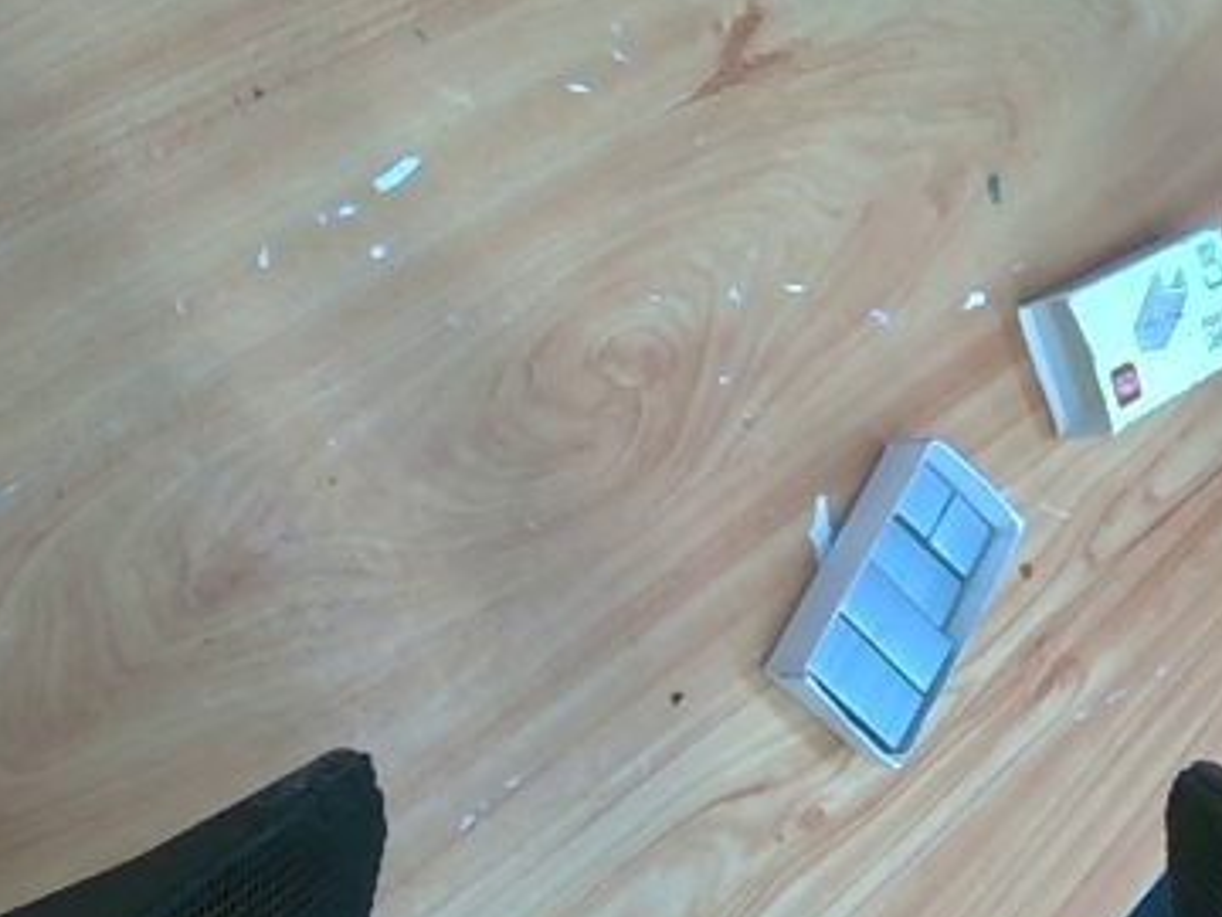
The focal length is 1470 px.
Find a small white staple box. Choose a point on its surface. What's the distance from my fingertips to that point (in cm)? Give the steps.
Where the fingertips would meet: at (765, 778), depth ≈ 14.9 cm
Small white staple box: at (1142, 327), depth ≈ 31.2 cm
Forward = object depth - fingertip depth = 31.2 - 14.9 = 16.3 cm
Right of the fingertips ≈ 7.9 cm
Down from the fingertips ≈ -7.5 cm
Straight-line distance = √(forward² + right² + down²) = √(16.3² + 7.9² + (-7.5)²) = 19.6 cm
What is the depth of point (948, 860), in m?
0.302
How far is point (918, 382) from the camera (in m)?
0.298
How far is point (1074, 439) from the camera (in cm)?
32.3
